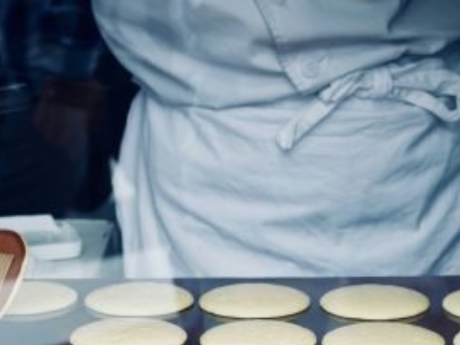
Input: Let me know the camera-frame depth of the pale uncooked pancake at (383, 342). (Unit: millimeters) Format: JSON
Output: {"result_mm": 1795}
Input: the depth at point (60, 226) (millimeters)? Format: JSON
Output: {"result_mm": 2029}
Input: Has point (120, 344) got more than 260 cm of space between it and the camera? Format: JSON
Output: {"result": false}
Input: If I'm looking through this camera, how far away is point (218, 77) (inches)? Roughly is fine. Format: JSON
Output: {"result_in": 76}
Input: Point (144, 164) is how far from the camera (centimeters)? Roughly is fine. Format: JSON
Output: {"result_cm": 205}
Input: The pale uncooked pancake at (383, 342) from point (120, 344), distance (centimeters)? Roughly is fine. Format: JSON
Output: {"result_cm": 23}
